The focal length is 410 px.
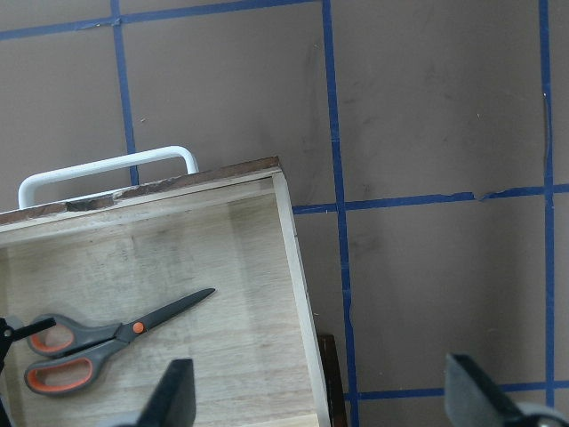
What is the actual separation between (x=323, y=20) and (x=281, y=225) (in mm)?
241

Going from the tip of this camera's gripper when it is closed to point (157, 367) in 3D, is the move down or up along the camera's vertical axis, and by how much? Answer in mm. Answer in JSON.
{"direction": "down", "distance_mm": 87}

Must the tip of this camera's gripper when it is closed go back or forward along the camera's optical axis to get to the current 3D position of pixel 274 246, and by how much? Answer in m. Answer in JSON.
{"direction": "forward", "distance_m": 0.229}

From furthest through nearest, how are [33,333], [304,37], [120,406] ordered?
[304,37]
[120,406]
[33,333]

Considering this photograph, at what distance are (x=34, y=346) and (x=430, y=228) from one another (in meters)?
0.430

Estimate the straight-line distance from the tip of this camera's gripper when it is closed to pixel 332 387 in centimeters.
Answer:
36.6

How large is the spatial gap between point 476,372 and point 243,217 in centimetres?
28.7

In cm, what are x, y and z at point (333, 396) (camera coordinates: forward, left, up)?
(49.3, -5.8, -21.7)

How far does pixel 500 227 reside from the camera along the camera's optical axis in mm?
476

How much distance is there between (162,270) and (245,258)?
0.082 m

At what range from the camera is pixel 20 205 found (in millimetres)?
369

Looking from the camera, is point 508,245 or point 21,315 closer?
point 21,315

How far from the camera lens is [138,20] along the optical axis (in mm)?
471

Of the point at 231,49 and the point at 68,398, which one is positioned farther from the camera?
the point at 231,49

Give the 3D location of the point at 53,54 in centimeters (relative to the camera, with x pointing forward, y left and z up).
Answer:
(48.2, 27.2, 18.8)

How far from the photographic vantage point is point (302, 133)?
476 mm

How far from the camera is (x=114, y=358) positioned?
39.4 cm

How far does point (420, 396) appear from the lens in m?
0.506

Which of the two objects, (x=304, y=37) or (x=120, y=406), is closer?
(x=120, y=406)

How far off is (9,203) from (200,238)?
287 millimetres

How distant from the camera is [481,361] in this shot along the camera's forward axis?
49.6 cm

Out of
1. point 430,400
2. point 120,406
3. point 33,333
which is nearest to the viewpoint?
point 33,333

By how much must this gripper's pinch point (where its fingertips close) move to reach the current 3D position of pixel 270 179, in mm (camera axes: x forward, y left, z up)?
(196, 25, 89)

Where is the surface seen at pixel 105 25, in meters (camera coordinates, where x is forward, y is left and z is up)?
(0.474, 0.208, 0.219)

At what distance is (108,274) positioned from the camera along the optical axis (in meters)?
0.399

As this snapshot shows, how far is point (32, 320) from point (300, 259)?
27.3cm

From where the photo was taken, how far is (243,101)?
476mm
